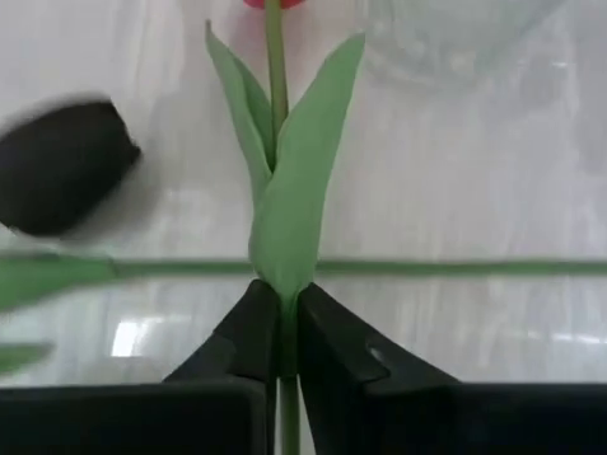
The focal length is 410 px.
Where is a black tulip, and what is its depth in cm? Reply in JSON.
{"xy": [55, 163], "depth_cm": 10.3}
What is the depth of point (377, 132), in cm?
13.9
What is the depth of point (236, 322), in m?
0.080
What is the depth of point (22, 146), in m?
0.104
